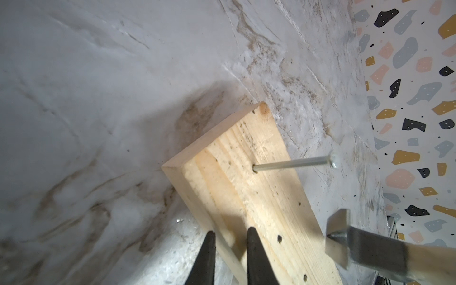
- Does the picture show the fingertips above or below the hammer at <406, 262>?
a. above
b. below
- a. above
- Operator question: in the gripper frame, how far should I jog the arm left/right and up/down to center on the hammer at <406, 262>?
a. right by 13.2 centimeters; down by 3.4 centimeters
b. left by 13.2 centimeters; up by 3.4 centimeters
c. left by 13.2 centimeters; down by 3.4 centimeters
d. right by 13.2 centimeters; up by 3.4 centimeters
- a. right by 13.2 centimeters; down by 3.4 centimeters
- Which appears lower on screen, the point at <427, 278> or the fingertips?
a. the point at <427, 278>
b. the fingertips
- a. the point at <427, 278>
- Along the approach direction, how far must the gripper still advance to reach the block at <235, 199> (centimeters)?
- 0.7 centimeters.
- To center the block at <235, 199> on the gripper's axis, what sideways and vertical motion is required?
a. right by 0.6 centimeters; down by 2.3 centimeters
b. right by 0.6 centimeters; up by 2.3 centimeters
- b. right by 0.6 centimeters; up by 2.3 centimeters
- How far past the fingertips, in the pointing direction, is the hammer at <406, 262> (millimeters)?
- 6 millimeters.
